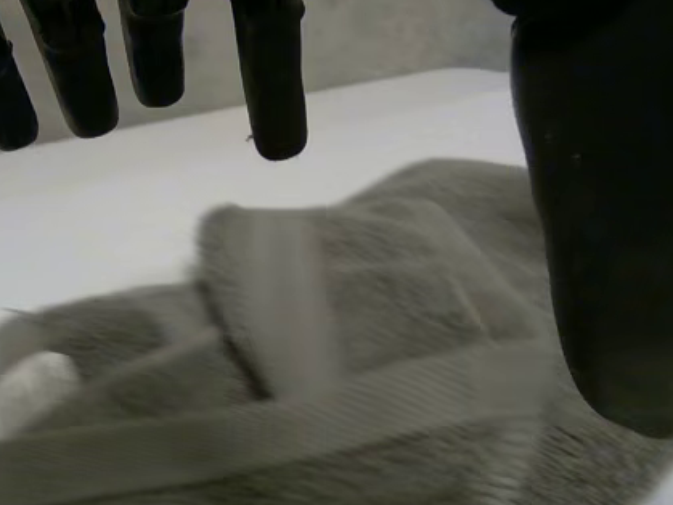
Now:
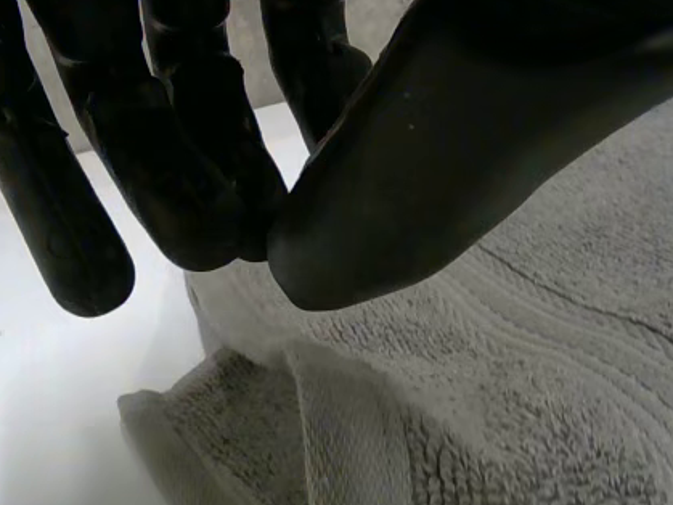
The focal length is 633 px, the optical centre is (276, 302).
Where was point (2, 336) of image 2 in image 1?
out of view
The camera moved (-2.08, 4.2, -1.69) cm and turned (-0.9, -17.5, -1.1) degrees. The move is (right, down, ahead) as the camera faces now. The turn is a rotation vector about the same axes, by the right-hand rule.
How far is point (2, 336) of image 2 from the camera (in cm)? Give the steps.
In image 1: out of view, so can't triangulate
Estimated depth ≈ 33.5 cm
